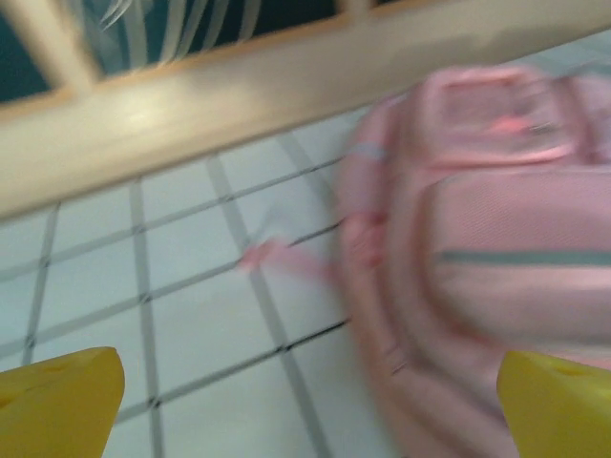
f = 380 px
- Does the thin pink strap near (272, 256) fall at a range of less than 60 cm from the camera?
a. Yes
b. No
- a
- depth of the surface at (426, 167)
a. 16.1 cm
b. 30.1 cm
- b
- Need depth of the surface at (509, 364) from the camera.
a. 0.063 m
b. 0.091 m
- b
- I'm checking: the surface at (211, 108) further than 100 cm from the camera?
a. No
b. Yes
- a
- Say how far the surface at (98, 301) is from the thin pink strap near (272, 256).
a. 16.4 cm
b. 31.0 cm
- a
